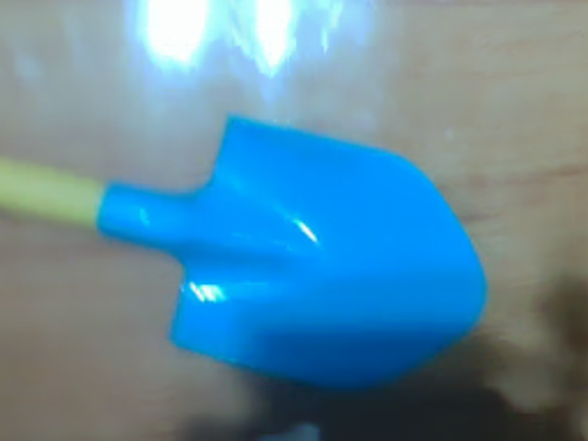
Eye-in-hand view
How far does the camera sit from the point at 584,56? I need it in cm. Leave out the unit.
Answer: 42.3
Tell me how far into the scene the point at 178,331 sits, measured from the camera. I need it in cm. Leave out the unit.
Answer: 41.6
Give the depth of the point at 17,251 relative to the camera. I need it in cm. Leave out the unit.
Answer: 42.2
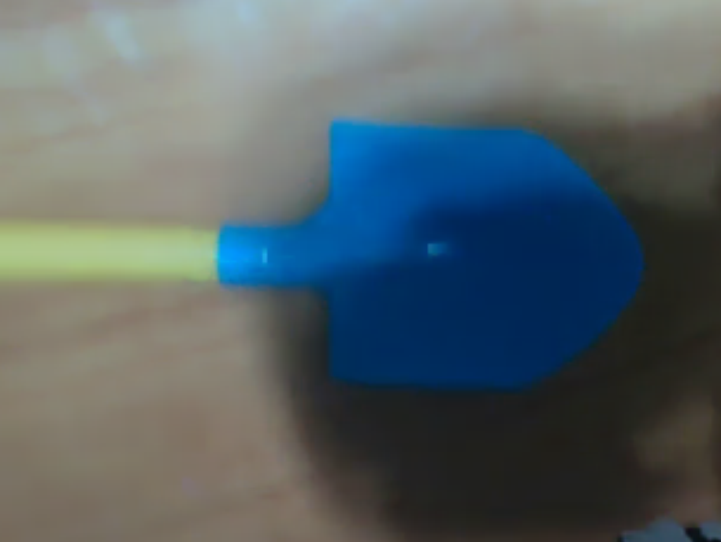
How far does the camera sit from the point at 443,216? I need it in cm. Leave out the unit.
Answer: 38.8
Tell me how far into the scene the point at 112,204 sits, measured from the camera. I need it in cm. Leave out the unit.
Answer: 40.8
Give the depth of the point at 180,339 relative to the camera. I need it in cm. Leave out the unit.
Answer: 42.0
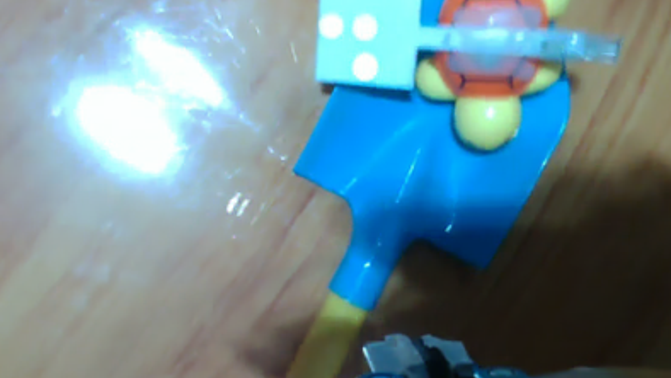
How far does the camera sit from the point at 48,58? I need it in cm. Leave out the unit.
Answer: 33.5
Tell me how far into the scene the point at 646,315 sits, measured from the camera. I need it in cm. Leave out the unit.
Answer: 36.7
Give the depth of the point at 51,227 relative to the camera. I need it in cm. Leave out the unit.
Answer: 34.0
